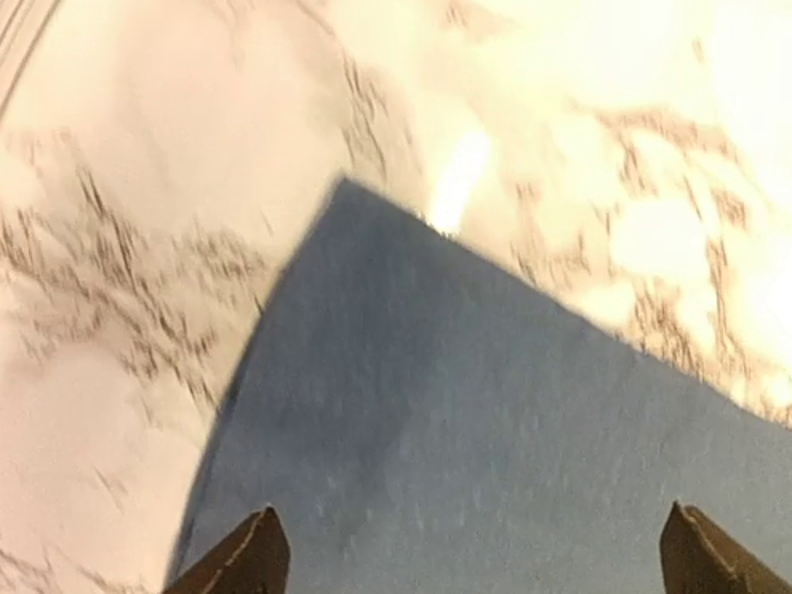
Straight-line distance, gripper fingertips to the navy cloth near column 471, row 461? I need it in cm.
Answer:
11.7 cm
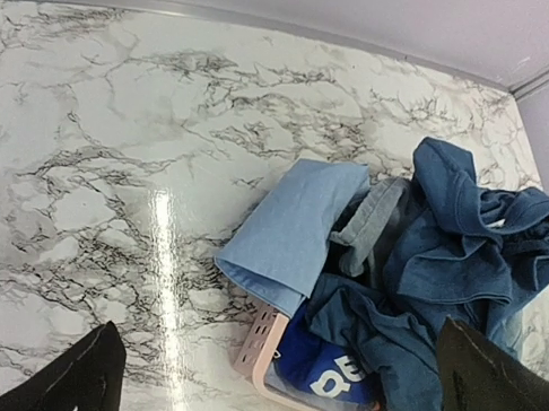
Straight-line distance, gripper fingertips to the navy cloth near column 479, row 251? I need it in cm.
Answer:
27.0 cm
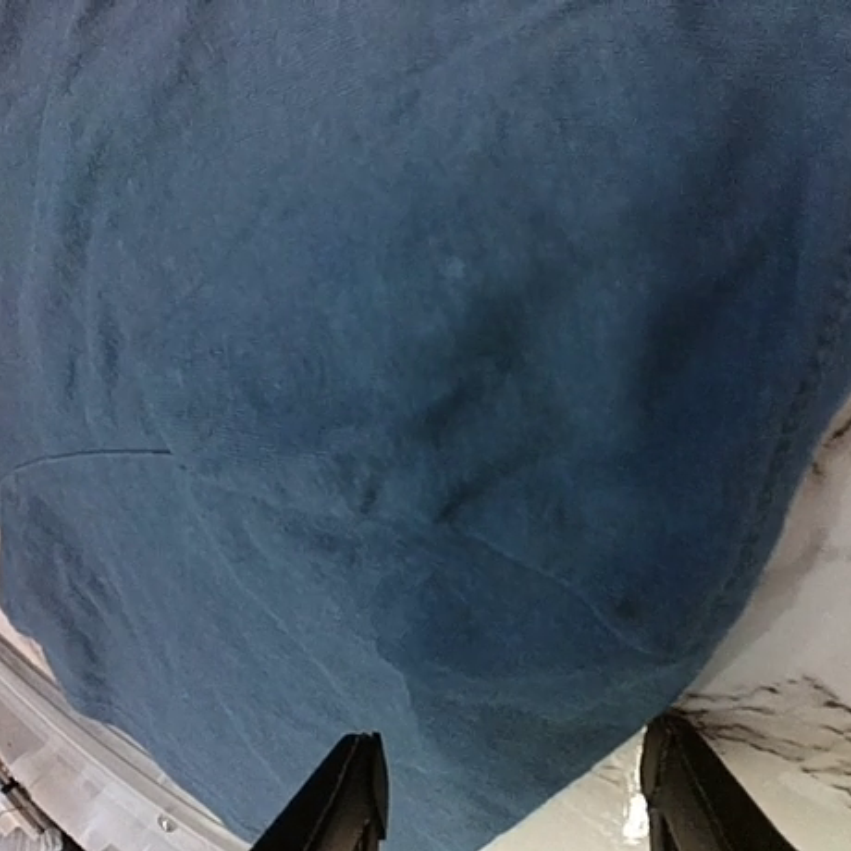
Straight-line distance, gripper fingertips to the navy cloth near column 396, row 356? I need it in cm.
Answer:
6.5 cm
